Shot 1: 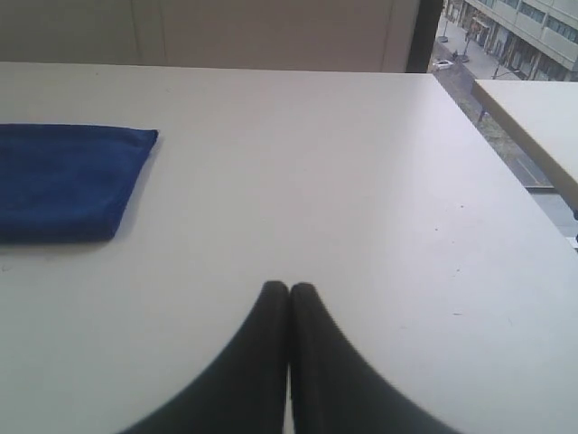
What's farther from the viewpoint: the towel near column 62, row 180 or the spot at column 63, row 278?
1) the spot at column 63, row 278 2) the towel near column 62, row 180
2
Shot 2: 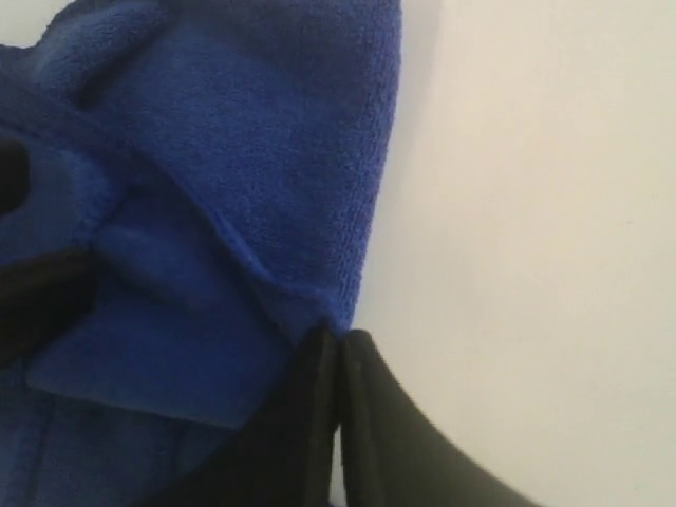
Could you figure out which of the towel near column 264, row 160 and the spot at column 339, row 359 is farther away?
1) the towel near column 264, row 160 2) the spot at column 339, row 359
1
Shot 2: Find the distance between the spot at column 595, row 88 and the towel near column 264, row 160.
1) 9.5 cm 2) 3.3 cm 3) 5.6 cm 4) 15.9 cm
1
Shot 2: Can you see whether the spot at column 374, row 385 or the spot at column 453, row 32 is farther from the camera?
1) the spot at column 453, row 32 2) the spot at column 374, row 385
1
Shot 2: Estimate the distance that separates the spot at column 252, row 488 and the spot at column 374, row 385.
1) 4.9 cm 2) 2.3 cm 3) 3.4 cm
3
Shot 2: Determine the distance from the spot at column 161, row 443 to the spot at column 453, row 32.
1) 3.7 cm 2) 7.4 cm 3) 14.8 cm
3
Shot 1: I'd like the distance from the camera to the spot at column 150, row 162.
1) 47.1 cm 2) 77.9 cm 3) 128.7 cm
1
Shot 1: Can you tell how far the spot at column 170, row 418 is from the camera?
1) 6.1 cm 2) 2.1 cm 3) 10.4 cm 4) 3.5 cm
1
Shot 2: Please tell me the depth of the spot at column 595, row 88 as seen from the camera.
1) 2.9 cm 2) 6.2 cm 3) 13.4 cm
3
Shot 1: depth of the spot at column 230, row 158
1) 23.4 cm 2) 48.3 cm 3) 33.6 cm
2
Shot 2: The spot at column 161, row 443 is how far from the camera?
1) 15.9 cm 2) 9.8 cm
1
